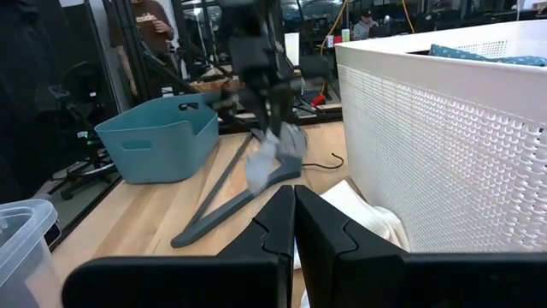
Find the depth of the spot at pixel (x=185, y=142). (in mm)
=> About 516 mm
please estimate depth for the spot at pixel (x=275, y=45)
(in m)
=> About 0.359 m
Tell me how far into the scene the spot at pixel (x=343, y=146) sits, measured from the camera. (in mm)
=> About 608 mm
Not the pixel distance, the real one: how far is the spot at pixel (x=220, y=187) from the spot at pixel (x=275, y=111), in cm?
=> About 20.1 cm
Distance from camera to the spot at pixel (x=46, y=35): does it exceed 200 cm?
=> Yes
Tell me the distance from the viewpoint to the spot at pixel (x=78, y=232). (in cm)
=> About 42.7 cm
